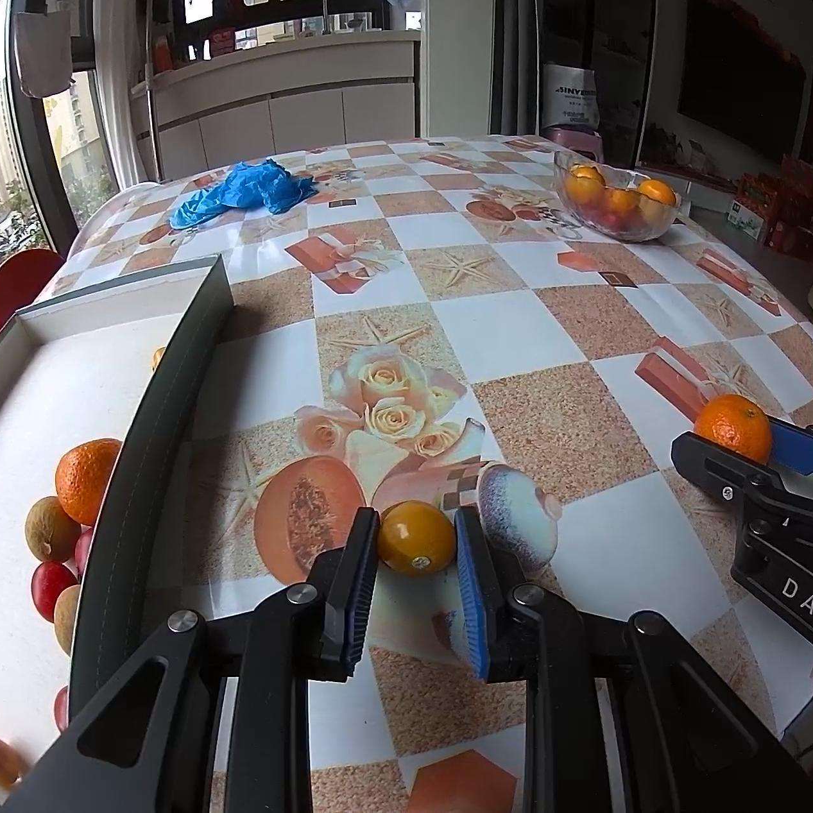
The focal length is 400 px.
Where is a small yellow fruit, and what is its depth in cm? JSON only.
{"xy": [416, 539], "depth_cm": 10.7}
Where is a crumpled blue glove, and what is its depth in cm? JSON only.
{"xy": [244, 191], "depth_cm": 31.2}
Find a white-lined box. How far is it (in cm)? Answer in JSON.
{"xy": [171, 428], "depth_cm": 14.1}
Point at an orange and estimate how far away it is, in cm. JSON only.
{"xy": [733, 427], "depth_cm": 12.0}
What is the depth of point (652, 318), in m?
0.21
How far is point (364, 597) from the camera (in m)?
0.08
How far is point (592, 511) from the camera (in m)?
0.13
